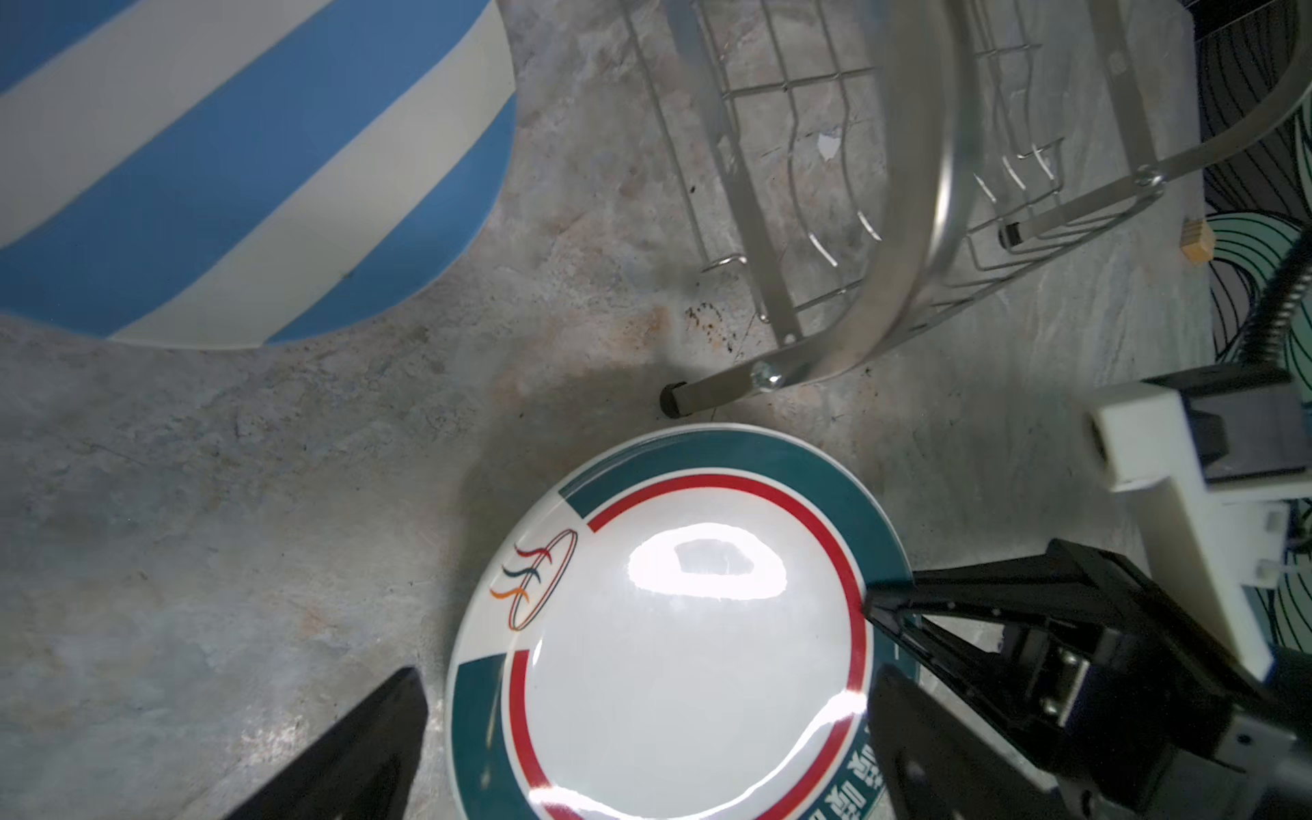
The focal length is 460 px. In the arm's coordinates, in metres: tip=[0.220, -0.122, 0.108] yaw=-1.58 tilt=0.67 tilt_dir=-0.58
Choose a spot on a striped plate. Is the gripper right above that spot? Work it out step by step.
Striped plate: pixel (672, 650)
Going straight down, the gripper lands at: (551, 583)
Error right in the image ≈ 0.054 m
Error up in the image ≈ -0.034 m
Image right, in the arm's axes = (cos(yaw), sin(yaw)) = (cos(-1.58), sin(-1.58)) = (-0.009, -1.000)
Image up, in the arm's axes = (-sin(yaw), cos(yaw)) = (1.000, -0.009)
Move = error right * image right + error up * image up = 0.054 * (-0.009, -1.000) + (-0.034) * (1.000, -0.009) = (-0.034, -0.054) m
New position = tip + move = (0.220, -0.122) + (-0.034, -0.054) = (0.186, -0.176) m
Distance to move = sqrt((-0.034)^2 + (-0.054)^2) = 0.064 m
Lined up (within 0.02 m)? 0.064 >= 0.02, so no
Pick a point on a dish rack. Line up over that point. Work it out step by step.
Dish rack: pixel (940, 66)
Going straight down, the gripper lands at: (551, 583)
Error right in the image ≈ 0.036 m
Error up in the image ≈ 0.105 m
Image right, in the arm's axes = (cos(yaw), sin(yaw)) = (cos(-1.58), sin(-1.58)) = (-0.009, -1.000)
Image up, in the arm's axes = (-sin(yaw), cos(yaw)) = (1.000, -0.009)
Move = error right * image right + error up * image up = 0.036 * (-0.009, -1.000) + 0.105 * (1.000, -0.009) = (0.105, -0.037) m
New position = tip + move = (0.220, -0.122) + (0.105, -0.037) = (0.325, -0.159) m
Distance to move = sqrt(0.105^2 + (-0.037)^2) = 0.111 m
Lined up to begin with (within 0.02 m)? 0.111 >= 0.02, so no
